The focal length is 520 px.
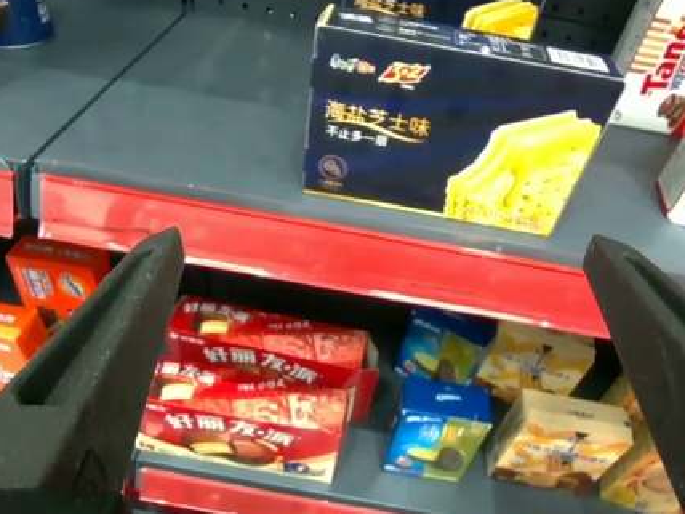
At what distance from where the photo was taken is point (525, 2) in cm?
36.3

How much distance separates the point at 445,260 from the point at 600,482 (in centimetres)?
42.8

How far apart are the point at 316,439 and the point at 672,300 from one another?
422mm

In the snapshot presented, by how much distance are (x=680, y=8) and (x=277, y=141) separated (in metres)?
0.28

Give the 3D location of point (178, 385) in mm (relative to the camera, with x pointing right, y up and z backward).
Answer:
(-151, -118, -487)

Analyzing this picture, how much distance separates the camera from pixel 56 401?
7.5 centimetres

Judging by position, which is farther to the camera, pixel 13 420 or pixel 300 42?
pixel 300 42

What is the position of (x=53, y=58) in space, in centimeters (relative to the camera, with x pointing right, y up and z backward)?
(-20.6, 14.2, -38.0)

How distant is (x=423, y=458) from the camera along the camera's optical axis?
20.26 inches

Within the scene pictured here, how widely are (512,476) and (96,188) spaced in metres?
0.48

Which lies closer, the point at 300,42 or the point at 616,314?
the point at 616,314

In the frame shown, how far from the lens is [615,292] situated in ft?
0.36

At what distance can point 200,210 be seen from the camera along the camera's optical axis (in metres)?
0.28

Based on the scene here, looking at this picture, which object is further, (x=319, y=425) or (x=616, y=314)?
(x=319, y=425)

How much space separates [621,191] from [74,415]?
0.35m

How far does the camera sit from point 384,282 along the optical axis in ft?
0.92

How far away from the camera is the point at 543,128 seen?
24.8 cm

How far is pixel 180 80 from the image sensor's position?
14.72 inches

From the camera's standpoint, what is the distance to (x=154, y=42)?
16.35 inches

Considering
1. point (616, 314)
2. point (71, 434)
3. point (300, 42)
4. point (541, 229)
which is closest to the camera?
point (71, 434)

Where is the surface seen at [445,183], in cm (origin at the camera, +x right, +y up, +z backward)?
(5.4, 3.8, -27.3)

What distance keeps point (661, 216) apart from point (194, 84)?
0.32m

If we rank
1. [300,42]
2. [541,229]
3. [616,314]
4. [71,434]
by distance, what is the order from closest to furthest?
[71,434], [616,314], [541,229], [300,42]
